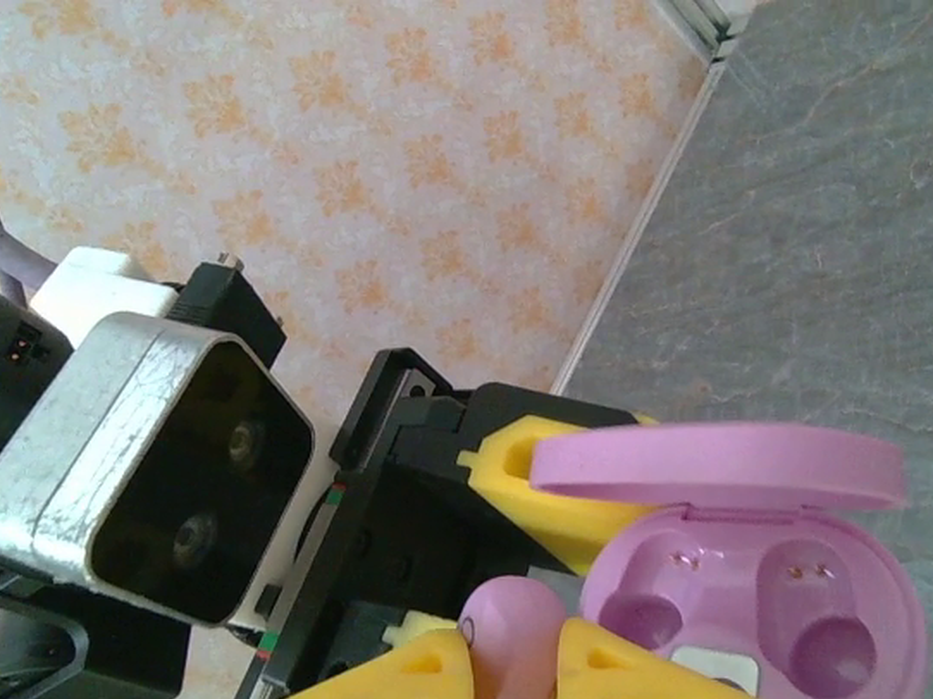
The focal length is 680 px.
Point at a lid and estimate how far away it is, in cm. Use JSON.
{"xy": [749, 465], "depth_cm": 8.8}
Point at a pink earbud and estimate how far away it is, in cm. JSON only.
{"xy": [513, 618], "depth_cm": 8.7}
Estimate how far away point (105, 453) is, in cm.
9.4
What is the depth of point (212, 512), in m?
0.109
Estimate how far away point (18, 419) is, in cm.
10.9
